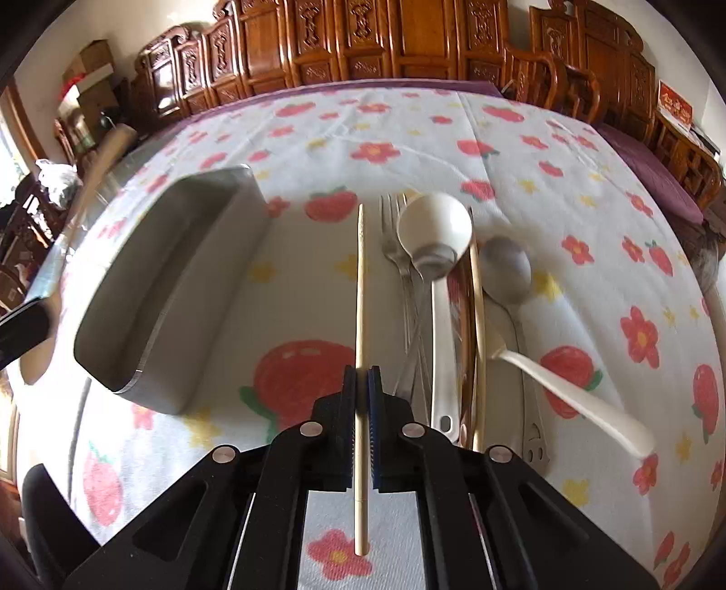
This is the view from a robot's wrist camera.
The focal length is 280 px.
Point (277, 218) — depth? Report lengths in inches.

9.6

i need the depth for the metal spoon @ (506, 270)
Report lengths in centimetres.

17.3

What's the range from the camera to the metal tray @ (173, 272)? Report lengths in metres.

0.227

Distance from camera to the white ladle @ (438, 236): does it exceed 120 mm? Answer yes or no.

yes

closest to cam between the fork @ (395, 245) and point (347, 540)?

point (347, 540)

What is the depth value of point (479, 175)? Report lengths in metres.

0.250

